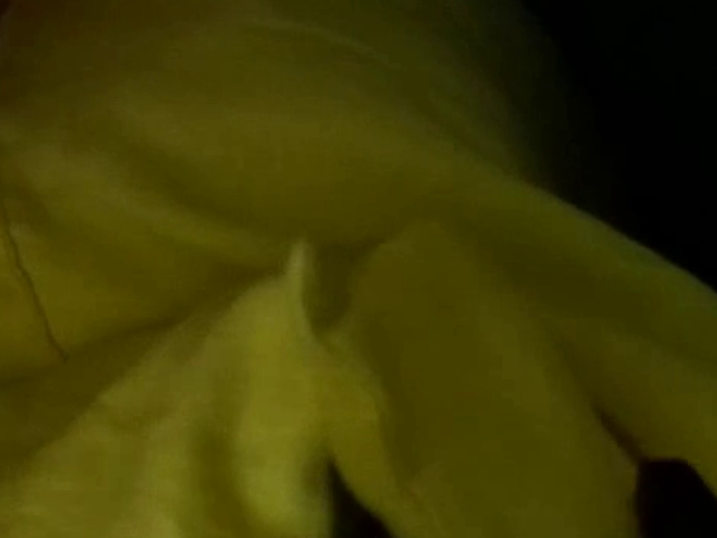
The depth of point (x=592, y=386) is 18.1 centimeters.
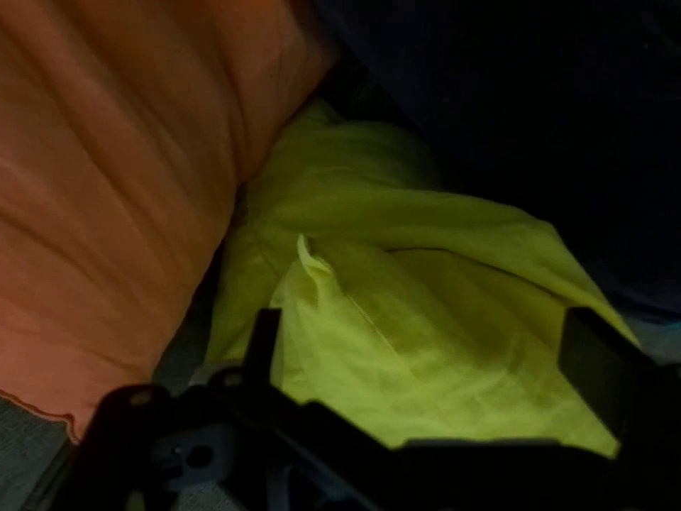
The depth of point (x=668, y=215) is 34.2 centimeters.
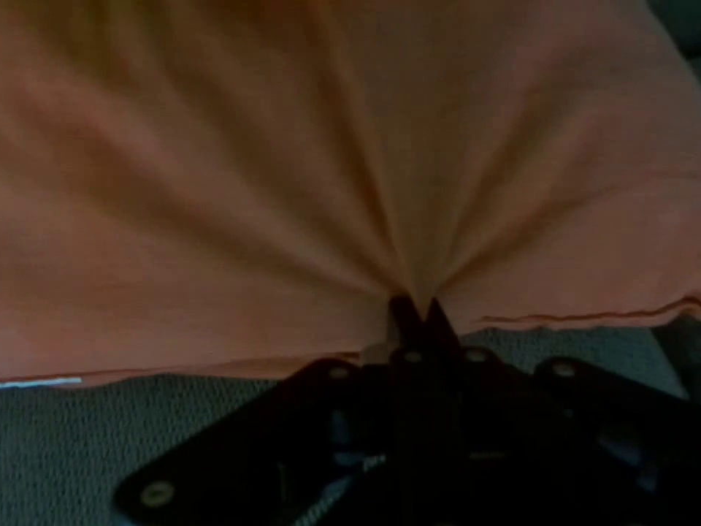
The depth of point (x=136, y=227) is 15.0 centimeters.
